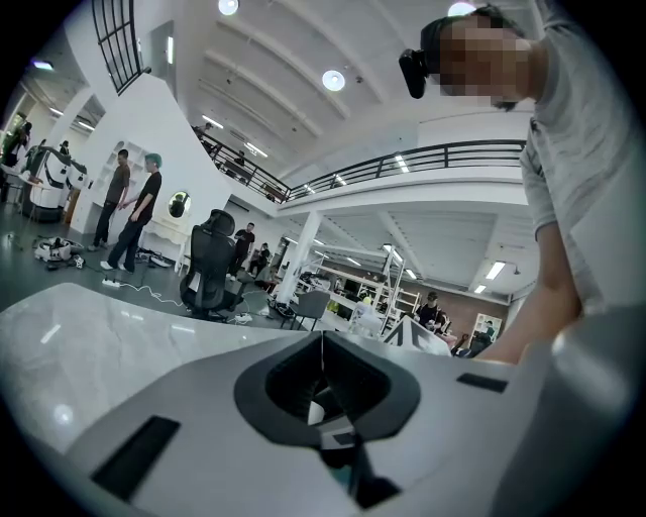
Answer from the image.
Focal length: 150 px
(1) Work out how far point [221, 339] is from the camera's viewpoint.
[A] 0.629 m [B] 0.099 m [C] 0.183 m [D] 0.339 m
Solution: [D]
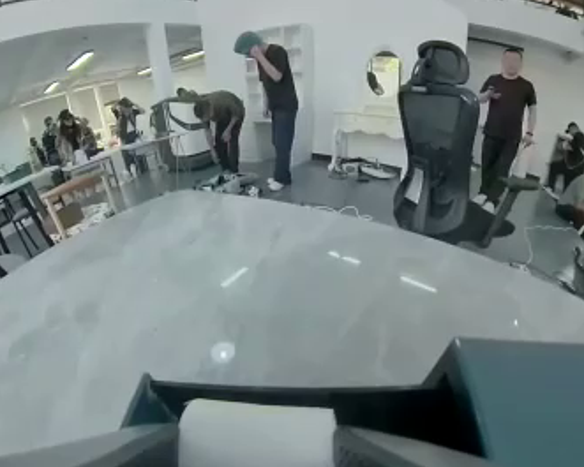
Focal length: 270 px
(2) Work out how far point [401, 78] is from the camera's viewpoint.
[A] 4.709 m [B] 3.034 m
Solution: [B]
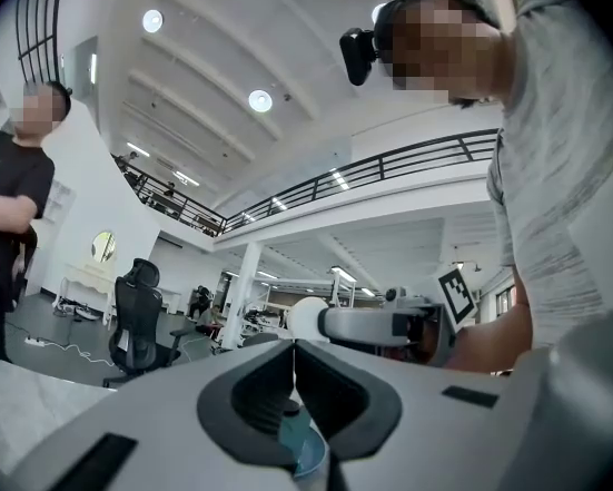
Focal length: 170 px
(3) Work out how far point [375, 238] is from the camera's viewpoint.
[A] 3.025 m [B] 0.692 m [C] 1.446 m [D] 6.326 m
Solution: [A]
